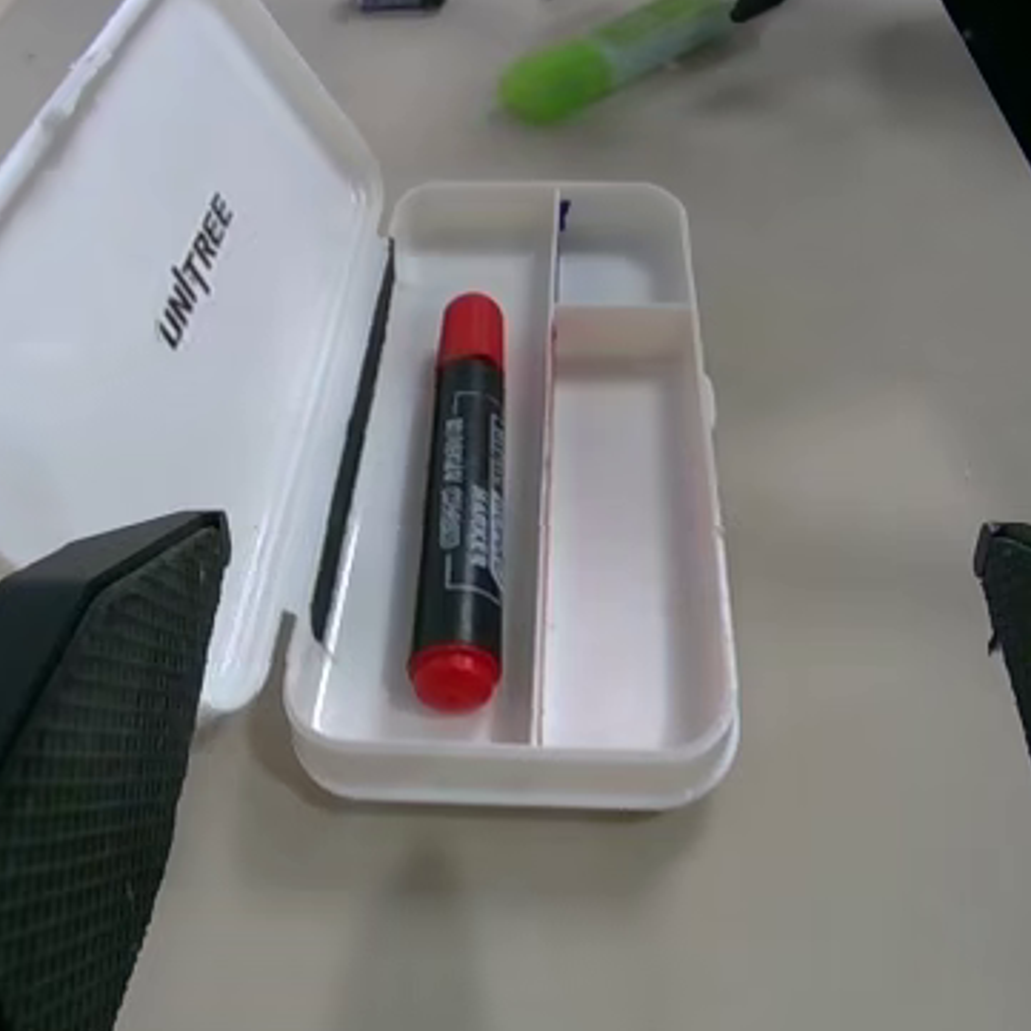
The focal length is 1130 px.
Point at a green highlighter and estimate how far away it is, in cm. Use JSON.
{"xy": [552, 81], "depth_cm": 35.4}
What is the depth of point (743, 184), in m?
0.333
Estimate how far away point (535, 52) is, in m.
0.360
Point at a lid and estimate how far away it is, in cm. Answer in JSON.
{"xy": [121, 349], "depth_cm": 19.5}
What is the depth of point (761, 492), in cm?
25.0
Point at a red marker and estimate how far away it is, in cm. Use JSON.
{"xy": [464, 495], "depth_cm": 23.6}
